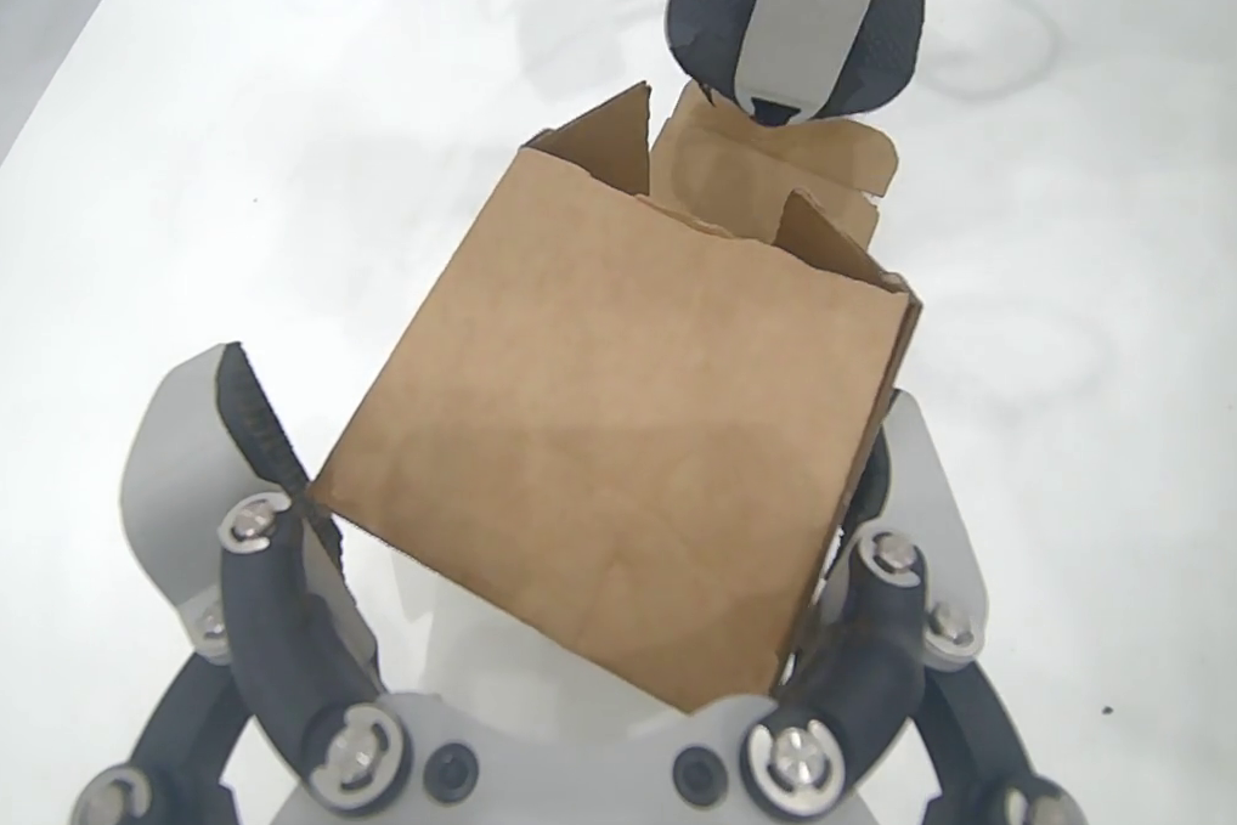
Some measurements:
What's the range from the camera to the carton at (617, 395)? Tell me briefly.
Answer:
Close to 9.6 cm.
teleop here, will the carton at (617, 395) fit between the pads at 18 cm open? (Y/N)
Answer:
Y
